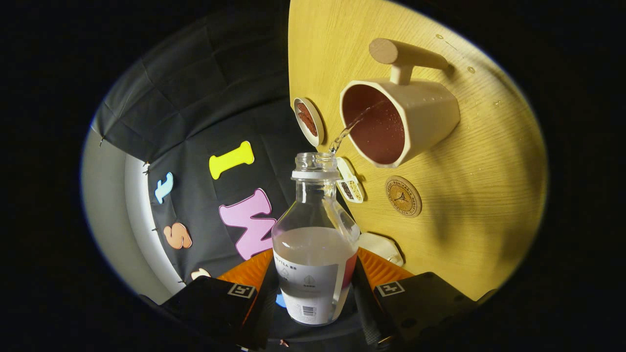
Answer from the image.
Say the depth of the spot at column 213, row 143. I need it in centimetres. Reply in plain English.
The spot at column 213, row 143 lies at roughly 85.7 centimetres from the camera.
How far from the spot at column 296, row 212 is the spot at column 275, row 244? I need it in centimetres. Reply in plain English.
Measured in 3D, the distance from the spot at column 275, row 244 to the spot at column 296, row 212 is 2.9 centimetres.
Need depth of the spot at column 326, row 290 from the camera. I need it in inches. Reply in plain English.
Measured from the camera, the spot at column 326, row 290 is 3.4 inches away.
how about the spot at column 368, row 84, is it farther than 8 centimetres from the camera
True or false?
true
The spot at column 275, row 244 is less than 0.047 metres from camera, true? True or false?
false
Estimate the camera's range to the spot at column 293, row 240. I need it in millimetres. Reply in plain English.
The spot at column 293, row 240 lies at roughly 92 millimetres from the camera.
